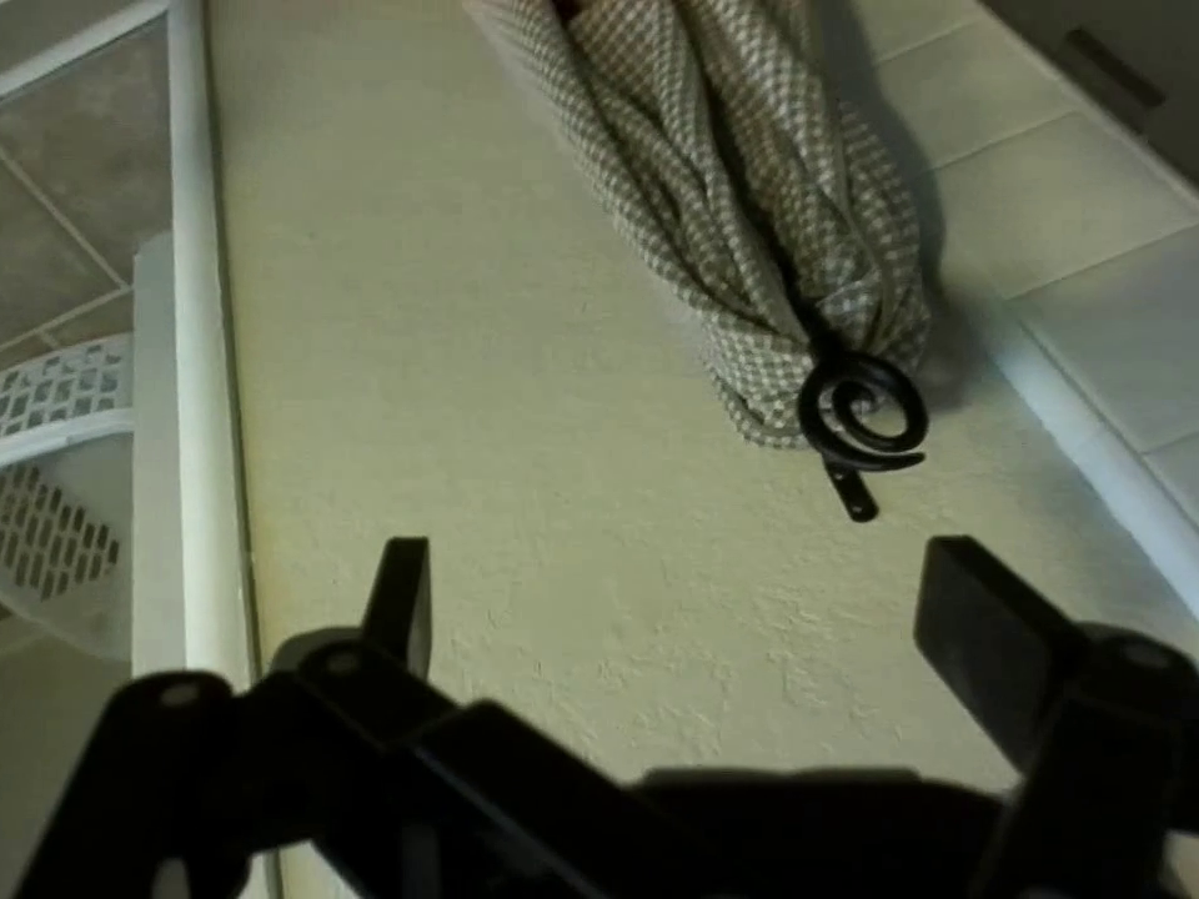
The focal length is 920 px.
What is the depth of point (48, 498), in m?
1.502
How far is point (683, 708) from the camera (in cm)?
45.1
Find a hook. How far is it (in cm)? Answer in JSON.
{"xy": [868, 418], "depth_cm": 45.7}
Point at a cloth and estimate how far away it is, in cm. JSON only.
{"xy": [702, 187], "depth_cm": 49.5}
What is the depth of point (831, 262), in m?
0.456
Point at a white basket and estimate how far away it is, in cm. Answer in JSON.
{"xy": [41, 430], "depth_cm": 120.4}
